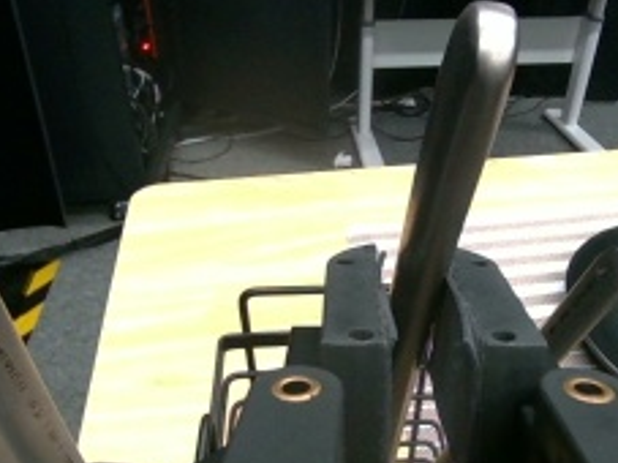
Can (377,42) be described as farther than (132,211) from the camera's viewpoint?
Yes

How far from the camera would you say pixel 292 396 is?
70 mm

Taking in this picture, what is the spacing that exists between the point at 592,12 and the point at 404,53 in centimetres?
59.8

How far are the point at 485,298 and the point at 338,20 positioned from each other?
1900 mm

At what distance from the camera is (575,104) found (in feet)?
6.410

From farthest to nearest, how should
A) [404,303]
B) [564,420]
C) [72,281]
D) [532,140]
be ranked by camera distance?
[532,140] > [72,281] > [404,303] > [564,420]

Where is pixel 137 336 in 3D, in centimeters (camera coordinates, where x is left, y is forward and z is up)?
(11.0, 38.6, -6.8)

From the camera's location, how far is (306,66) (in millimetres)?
1670

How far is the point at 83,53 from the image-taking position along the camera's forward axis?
4.428 ft

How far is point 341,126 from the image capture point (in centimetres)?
202.8

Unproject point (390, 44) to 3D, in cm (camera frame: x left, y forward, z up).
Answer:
(-25.4, 183.3, 57.2)

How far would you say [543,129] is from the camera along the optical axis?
2025 mm

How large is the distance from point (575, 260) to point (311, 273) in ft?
0.612

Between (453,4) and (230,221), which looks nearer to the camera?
(230,221)

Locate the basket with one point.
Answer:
(276,339)

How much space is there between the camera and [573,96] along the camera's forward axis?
194.7cm

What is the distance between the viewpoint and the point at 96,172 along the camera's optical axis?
1.505 meters

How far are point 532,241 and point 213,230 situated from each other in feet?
0.832
